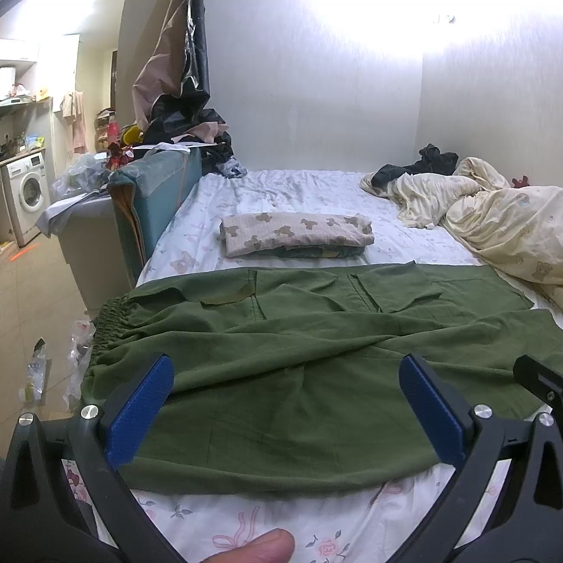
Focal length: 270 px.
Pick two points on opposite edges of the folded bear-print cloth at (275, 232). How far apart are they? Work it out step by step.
Real span ≈ 37.2 cm
Opposite edges: (220, 237), (370, 225)
Apparent span = sqrt((370 - 220)^2 + (237 - 225)^2) = 150 px
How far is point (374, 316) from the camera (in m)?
0.416
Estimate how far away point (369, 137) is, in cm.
159.3
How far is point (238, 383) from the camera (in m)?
0.279
